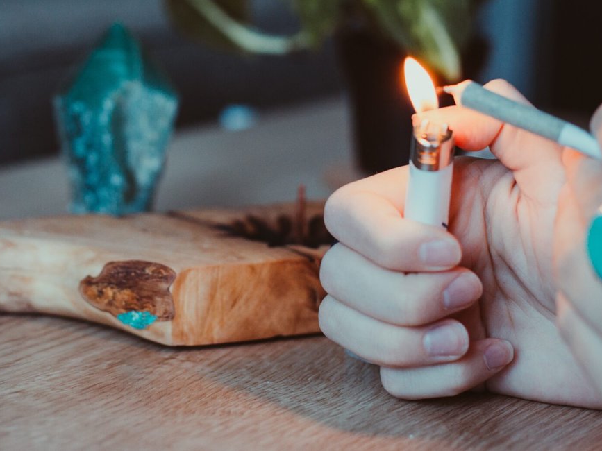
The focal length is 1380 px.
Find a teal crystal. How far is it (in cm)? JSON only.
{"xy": [116, 126], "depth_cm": 62.3}
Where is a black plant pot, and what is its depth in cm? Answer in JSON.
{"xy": [383, 96], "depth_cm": 75.5}
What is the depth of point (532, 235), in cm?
46.1
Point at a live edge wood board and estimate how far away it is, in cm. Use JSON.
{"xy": [107, 269], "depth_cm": 51.1}
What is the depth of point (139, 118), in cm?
62.7
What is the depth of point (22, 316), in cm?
53.4
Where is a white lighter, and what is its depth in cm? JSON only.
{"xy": [428, 154], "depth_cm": 43.9}
